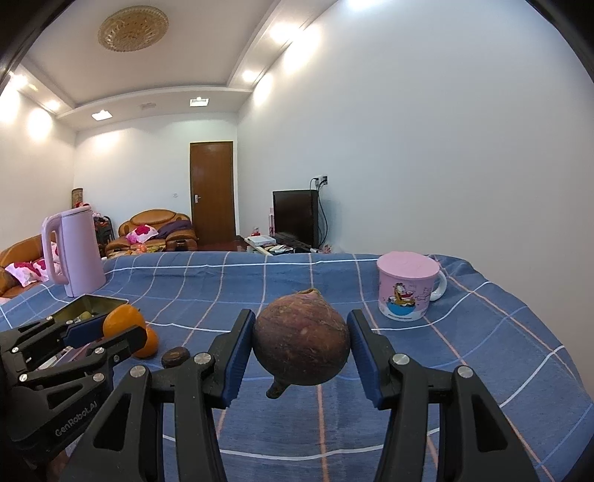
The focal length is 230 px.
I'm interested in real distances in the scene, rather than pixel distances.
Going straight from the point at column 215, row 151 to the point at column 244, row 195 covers 4.0 ft.
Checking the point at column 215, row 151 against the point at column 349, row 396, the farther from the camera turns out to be the point at column 215, row 151.
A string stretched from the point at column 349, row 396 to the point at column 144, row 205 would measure 14.7 ft.
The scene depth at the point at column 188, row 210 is 12.8 ft.
